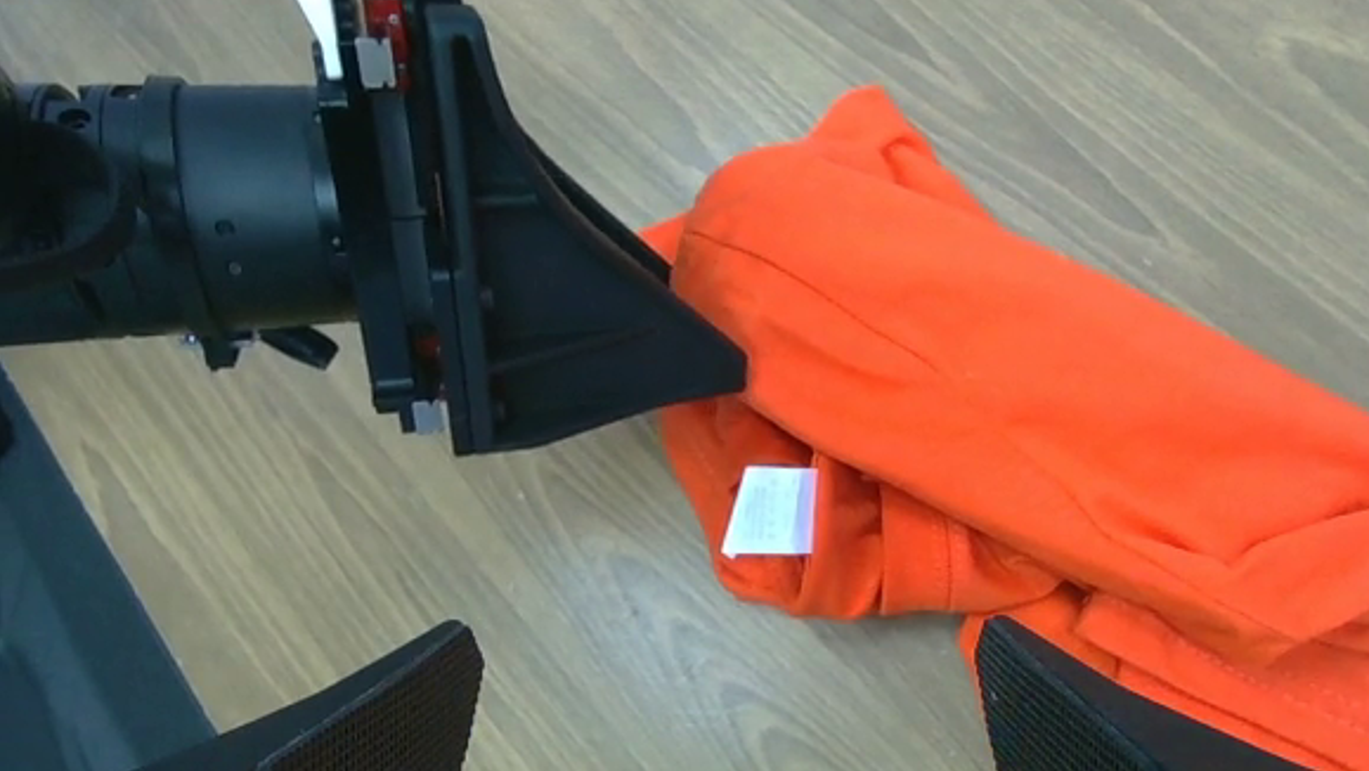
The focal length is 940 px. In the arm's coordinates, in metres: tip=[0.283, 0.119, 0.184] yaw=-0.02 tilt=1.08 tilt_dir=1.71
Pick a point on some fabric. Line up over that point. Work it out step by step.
Fabric: pixel (1043, 450)
Going straight down, the gripper lands at: (892, 667)
Gap right in the image ~ 0.053 m
Gap up in the image ~ 0.057 m
Image right, in the arm's axes = (cos(yaw), sin(yaw)) = (cos(-0.02), sin(-0.02)) = (1.000, -0.020)
Image up, in the arm's axes = (-sin(yaw), cos(yaw)) = (0.020, 1.000)
Move = gap right * image right + gap up * image up = 0.053 * (1.000, -0.020) + 0.057 * (0.020, 1.000) = (0.054, 0.056) m
Goal = tip + move = (0.283, 0.119) + (0.054, 0.056) = (0.337, 0.175) m
Distance to move = sqrt(0.054**2 + 0.056**2) = 0.078 m
Lined up before moving (within 0.02 m)? 0.078 >= 0.02, so no
